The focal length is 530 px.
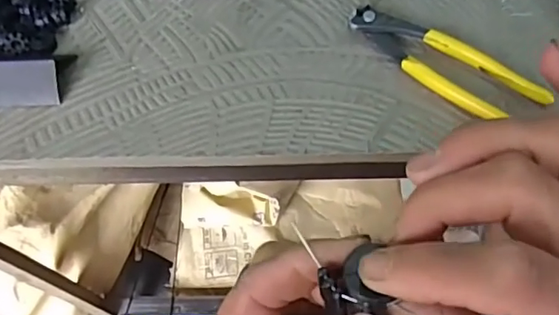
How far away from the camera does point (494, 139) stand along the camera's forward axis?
0.493 feet

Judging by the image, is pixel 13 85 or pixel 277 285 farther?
pixel 13 85

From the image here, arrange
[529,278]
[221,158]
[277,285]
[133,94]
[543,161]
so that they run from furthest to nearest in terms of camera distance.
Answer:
[133,94], [221,158], [277,285], [543,161], [529,278]

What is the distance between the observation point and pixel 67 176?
46.2 cm

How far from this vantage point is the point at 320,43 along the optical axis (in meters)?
0.431

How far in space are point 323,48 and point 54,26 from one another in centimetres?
23.4

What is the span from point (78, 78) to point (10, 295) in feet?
1.967

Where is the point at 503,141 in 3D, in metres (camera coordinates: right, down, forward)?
(0.066, -0.005, 0.149)

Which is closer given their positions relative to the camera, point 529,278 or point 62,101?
point 529,278

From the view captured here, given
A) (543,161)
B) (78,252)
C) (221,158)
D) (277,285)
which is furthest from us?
(78,252)

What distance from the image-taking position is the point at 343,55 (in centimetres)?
42.1

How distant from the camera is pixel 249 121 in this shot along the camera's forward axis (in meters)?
0.400

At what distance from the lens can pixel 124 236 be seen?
3.230 ft

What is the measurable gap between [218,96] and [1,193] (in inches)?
19.39

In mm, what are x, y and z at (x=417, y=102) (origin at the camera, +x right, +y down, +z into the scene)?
(105, -42, 391)

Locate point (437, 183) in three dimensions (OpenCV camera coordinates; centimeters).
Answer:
(4.7, 0.8, 15.3)

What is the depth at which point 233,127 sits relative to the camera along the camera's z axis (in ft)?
1.310

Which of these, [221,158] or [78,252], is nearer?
[221,158]

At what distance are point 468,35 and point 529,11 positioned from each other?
0.062 m

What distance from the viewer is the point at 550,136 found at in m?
0.145

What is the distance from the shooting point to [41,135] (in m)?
0.419

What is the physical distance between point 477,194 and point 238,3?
36.6 cm

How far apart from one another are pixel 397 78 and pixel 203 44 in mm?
164
